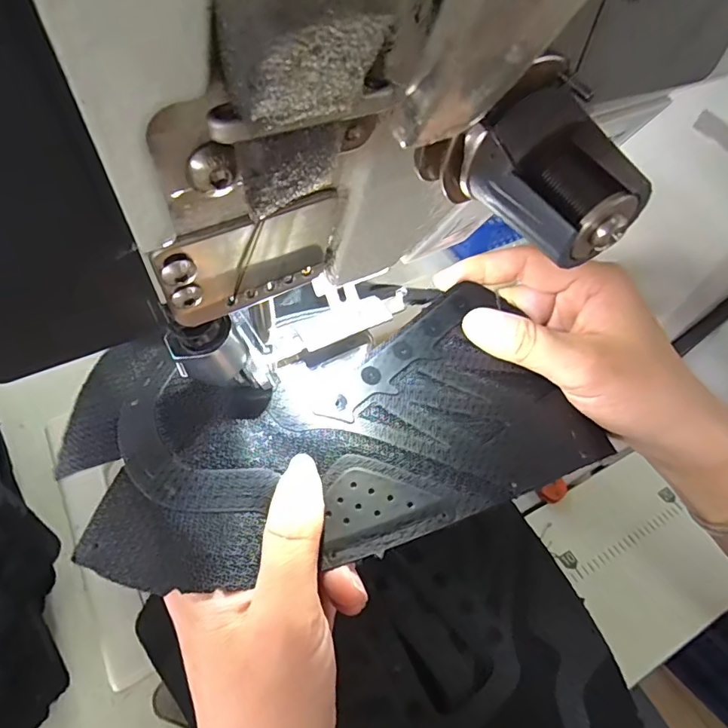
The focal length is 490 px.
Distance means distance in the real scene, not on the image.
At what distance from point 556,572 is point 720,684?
926 mm

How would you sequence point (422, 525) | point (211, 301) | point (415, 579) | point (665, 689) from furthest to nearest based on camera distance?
1. point (665, 689)
2. point (415, 579)
3. point (422, 525)
4. point (211, 301)

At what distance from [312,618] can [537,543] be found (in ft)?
0.643

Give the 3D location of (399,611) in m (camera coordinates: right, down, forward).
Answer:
(0.020, 0.138, 0.275)

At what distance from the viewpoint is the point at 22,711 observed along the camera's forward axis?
257 millimetres

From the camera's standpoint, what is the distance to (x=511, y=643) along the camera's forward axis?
27.0cm

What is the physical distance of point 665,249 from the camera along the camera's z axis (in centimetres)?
30.8

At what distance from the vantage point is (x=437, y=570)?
286 millimetres

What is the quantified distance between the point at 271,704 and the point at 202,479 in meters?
0.077

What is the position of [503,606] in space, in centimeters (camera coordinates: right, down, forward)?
(7.9, 13.8, 28.0)

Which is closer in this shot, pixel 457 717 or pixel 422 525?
pixel 422 525

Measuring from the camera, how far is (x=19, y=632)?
0.861 ft

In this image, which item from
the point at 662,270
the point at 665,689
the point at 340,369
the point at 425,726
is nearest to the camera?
the point at 340,369

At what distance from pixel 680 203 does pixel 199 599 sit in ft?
1.063

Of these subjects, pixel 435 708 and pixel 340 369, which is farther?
pixel 435 708

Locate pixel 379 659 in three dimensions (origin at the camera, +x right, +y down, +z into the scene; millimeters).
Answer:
(8, 156, 260)

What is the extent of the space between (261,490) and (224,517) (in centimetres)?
1.6

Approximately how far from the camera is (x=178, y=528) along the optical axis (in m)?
0.176

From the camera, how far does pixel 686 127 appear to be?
0.270m

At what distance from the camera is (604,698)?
25.9cm

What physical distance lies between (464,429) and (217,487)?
3.96 inches

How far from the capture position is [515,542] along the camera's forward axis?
0.299 metres

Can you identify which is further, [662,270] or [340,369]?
[662,270]
